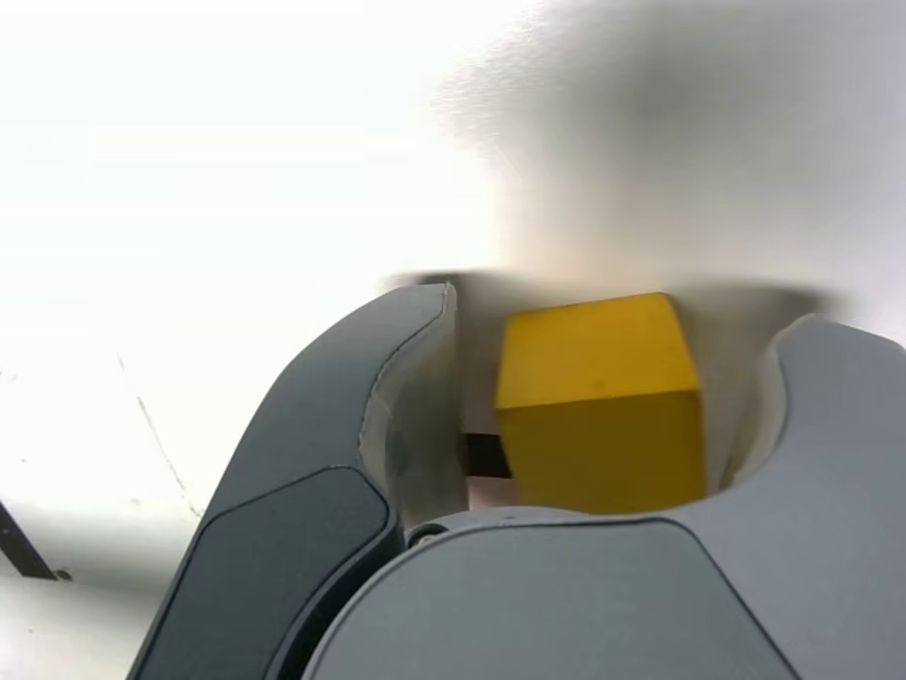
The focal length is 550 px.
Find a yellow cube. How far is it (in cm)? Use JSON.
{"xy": [600, 404], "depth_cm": 10.9}
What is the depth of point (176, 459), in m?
0.200
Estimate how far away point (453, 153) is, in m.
0.127
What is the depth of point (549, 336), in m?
0.131
